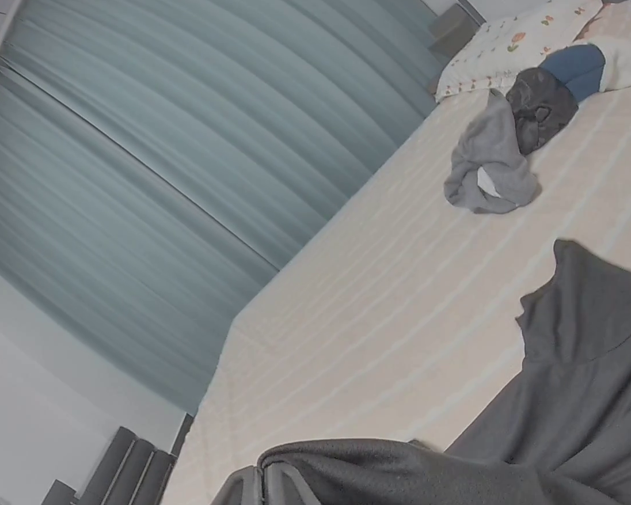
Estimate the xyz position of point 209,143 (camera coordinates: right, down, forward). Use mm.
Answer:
(-568, -629, 1588)

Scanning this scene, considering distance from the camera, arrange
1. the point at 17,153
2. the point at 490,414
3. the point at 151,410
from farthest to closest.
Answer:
1. the point at 151,410
2. the point at 17,153
3. the point at 490,414

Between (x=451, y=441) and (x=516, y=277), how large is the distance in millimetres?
234

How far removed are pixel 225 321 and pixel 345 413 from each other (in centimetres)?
167.8

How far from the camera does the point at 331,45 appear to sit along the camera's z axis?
57.53 inches

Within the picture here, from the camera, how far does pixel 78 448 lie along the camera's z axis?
1.509 meters

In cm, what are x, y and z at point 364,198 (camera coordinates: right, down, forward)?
(19.9, -21.8, 122.8)

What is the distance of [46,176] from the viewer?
153.6 cm

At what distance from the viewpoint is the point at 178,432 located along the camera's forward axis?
2073 mm

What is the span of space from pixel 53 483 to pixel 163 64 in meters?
2.675

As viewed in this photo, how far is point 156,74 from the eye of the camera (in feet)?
4.697

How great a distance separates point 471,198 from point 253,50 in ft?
4.718

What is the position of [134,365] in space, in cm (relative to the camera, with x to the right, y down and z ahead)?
(-151.6, 91.8, 208.0)

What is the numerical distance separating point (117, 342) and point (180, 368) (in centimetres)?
58.7

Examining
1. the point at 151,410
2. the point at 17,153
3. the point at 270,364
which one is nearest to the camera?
the point at 270,364

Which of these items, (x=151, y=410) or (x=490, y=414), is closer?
(x=490, y=414)

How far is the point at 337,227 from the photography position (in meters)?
1.260

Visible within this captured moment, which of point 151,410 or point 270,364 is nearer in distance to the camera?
point 270,364

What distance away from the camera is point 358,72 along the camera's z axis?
59.60 inches

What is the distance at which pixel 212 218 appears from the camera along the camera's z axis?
1.726 metres

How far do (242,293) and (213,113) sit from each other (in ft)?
3.609

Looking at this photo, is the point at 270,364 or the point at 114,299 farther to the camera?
the point at 114,299

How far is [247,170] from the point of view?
1649 mm
